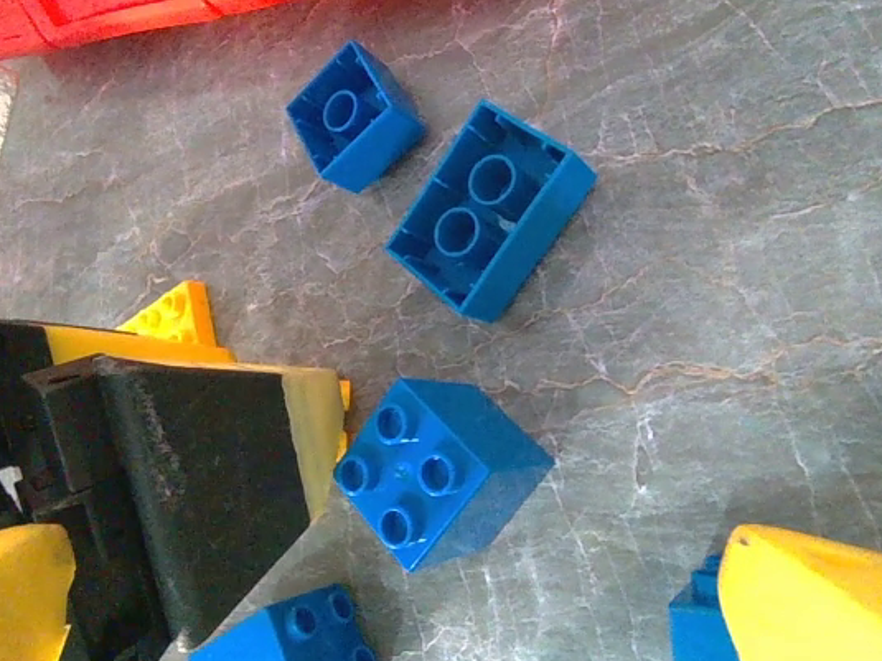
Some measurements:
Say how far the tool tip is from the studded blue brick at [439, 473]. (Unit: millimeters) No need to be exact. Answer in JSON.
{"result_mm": 50}
